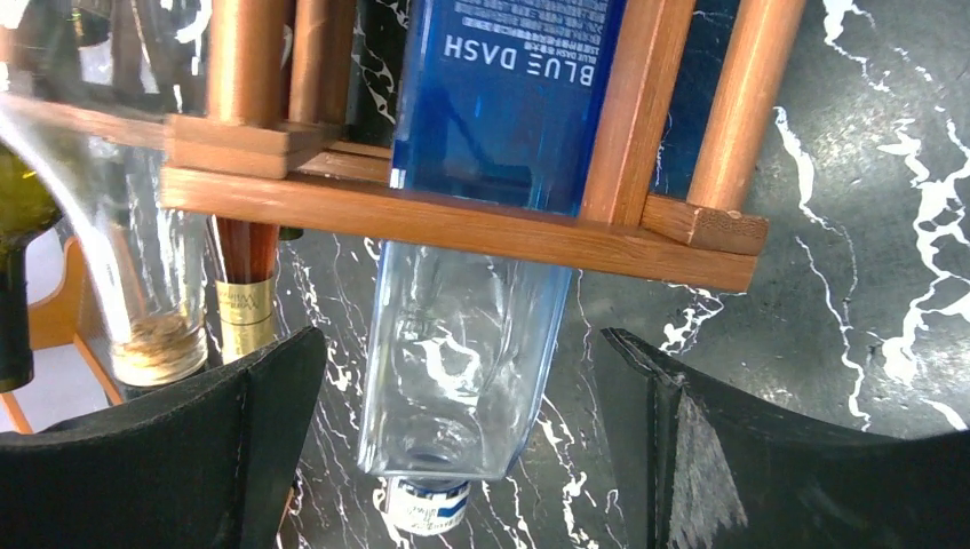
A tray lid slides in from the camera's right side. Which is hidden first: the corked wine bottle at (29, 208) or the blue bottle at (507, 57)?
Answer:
The blue bottle
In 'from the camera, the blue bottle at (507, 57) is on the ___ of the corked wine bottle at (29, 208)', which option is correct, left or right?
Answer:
Right
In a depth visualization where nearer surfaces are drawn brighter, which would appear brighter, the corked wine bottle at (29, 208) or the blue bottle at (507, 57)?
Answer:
The blue bottle
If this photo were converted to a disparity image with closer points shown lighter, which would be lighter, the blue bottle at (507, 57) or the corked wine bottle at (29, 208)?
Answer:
The blue bottle
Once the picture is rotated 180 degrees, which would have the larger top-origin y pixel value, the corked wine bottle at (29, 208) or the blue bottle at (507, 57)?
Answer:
The blue bottle
